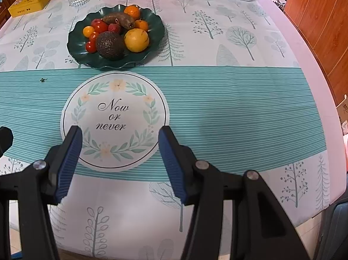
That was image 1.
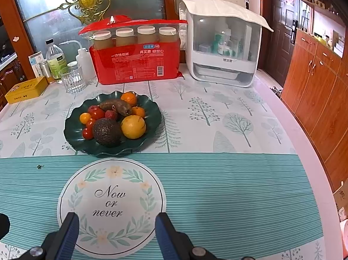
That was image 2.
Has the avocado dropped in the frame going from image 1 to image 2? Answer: Yes.
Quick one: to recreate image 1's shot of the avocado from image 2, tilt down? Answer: Yes.
